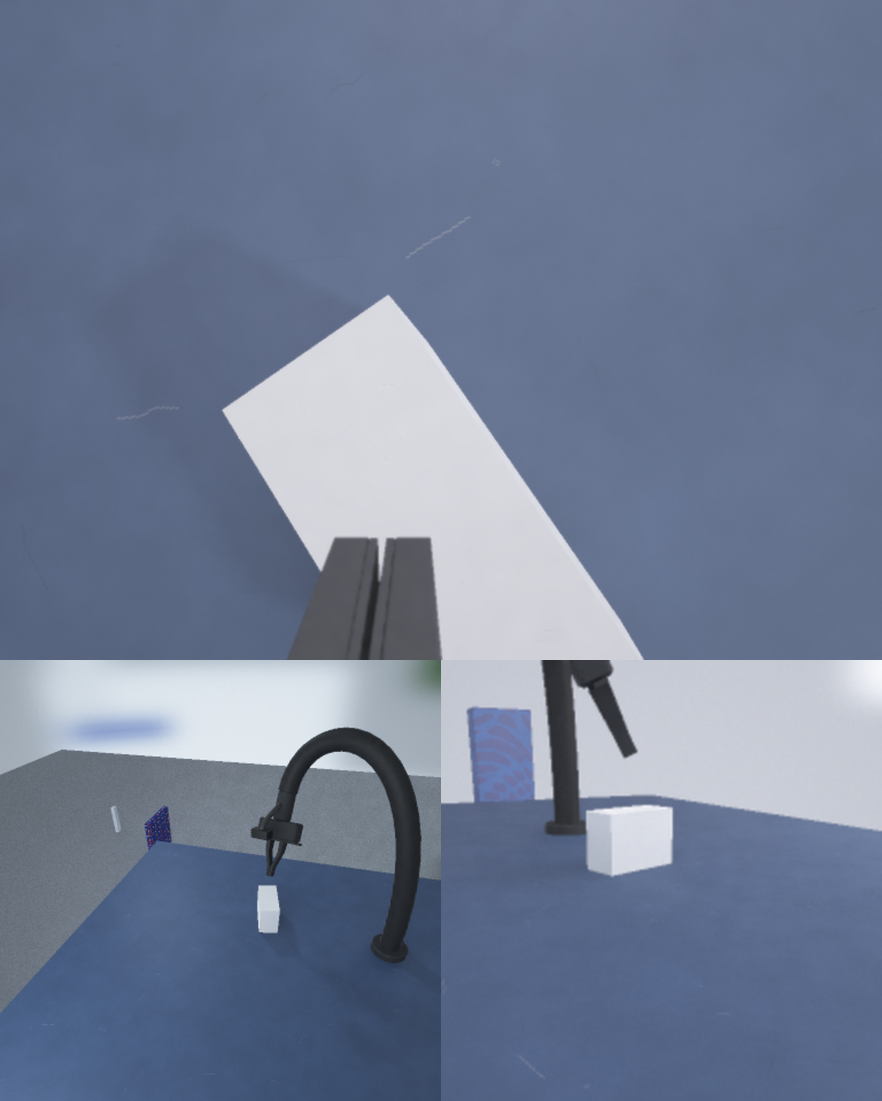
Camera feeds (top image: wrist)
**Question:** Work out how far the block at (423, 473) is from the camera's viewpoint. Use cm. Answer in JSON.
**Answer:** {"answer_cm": 19.1}

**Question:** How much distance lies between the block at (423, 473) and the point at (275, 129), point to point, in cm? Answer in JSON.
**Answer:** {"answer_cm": 17.2}

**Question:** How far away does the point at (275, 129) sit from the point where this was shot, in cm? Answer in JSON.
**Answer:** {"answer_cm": 30.2}

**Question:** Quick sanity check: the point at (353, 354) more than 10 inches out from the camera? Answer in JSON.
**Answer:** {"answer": false}

